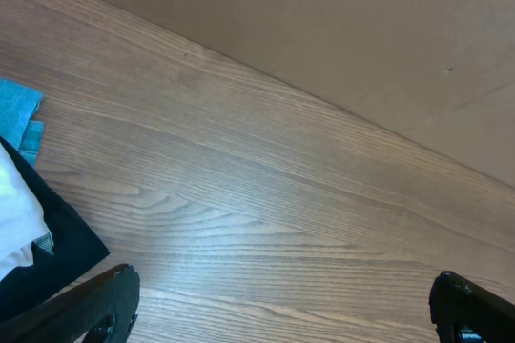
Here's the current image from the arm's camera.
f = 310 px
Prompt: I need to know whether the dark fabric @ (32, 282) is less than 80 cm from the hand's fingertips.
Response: yes

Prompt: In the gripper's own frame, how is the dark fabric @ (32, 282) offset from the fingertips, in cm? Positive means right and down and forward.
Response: [-27.2, 17.8, 17.1]

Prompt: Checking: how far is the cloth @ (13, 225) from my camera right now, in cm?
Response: 27.9

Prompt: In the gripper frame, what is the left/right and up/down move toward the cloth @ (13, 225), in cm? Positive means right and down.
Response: [-24.9, 9.4]

